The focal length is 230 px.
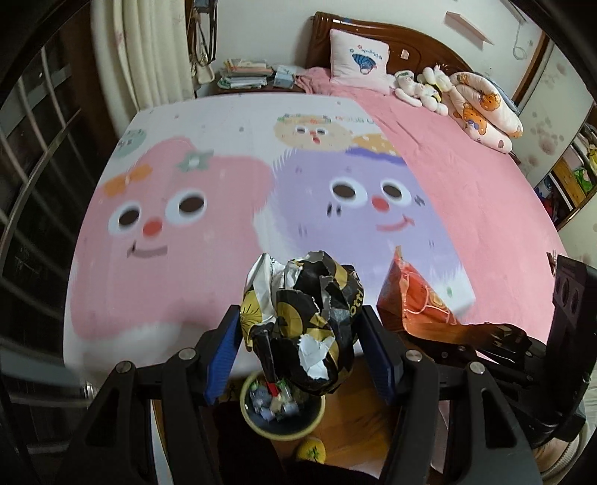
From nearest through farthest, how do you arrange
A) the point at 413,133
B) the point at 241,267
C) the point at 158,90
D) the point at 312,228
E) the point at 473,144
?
the point at 241,267 → the point at 312,228 → the point at 158,90 → the point at 413,133 → the point at 473,144

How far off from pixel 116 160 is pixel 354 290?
529 millimetres

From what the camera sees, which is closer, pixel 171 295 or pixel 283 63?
pixel 171 295

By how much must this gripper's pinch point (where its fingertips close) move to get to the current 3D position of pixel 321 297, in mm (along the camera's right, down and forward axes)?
(12, -13, -23)

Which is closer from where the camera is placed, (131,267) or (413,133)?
(131,267)

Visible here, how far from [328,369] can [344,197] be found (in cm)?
31.6

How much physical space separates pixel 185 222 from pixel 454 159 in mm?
1091

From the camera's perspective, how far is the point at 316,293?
10.9 centimetres

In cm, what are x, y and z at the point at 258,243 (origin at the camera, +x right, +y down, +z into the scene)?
(-5.2, -1.2, 30.3)

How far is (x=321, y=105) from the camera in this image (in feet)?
1.750

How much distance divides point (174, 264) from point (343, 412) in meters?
0.854

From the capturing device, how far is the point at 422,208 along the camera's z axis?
0.384 m

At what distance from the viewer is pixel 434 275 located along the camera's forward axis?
1.036ft

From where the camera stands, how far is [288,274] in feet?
0.364

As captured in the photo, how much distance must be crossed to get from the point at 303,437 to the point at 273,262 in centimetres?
90.7

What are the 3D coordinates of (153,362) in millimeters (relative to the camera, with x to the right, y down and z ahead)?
(-169, 129, 208)

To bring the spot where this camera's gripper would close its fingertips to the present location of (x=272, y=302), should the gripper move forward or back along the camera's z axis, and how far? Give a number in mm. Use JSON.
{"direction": "back", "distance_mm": 23}

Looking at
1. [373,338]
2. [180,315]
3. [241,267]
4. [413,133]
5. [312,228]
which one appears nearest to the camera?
[373,338]

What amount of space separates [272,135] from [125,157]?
32.6 centimetres

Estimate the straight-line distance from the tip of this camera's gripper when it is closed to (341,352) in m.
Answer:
0.041

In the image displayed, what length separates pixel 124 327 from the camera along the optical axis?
8.62 inches

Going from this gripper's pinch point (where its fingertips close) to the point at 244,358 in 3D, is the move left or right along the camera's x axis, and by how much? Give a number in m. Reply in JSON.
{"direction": "left", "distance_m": 0.059}

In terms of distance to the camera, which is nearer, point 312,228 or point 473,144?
point 312,228

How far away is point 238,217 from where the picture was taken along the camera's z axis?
1.043ft

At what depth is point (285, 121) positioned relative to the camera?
46.4 cm

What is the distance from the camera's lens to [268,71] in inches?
35.70

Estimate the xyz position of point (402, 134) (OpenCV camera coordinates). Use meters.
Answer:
(0.437, -0.490, 0.788)
